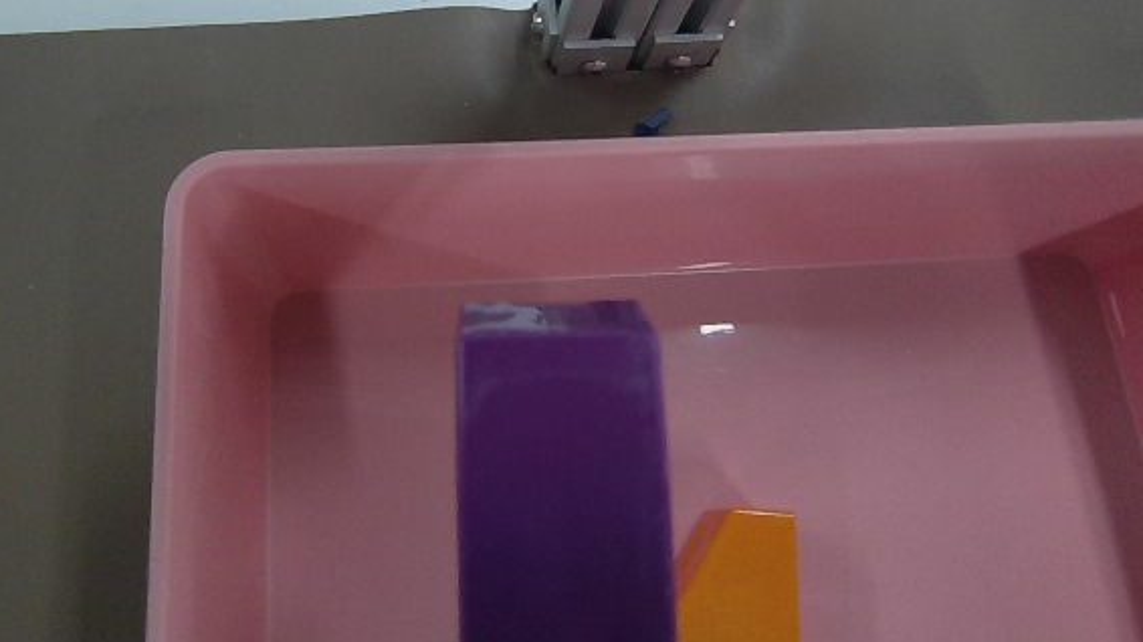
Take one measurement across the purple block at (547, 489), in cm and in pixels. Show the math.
Real span: about 2.9 cm
Edges: (458, 491), (666, 488)
Span in pixels = sqrt((666 - 458)^2 + (491 - 488)^2) = 208 px
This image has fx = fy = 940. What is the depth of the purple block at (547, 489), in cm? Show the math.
Depth = focal length * real span / span in pixels = 940 * 2.9 / 208 = 13.1 cm
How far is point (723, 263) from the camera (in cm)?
33.1
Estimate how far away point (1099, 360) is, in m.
0.338
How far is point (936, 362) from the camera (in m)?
0.332
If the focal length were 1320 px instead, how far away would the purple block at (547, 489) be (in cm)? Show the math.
Depth = focal length * real span / span in pixels = 1320 * 2.9 / 208 = 18.4 cm
